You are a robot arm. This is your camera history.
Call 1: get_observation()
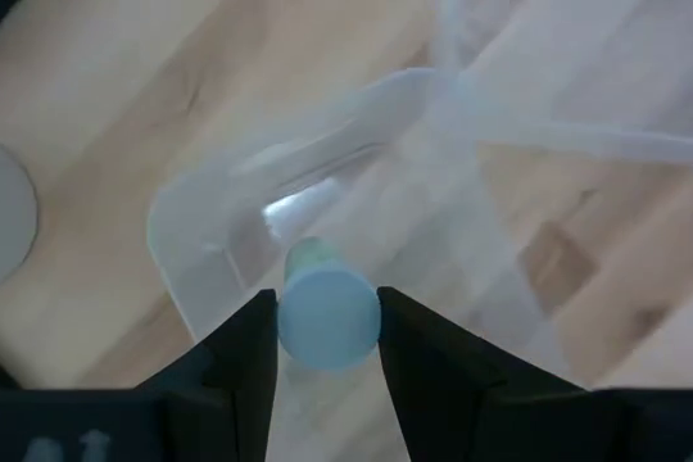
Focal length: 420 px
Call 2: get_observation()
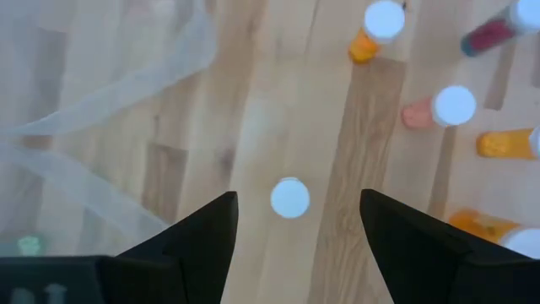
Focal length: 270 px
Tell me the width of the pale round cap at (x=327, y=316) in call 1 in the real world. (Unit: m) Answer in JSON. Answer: {"answer_m": 0.023}
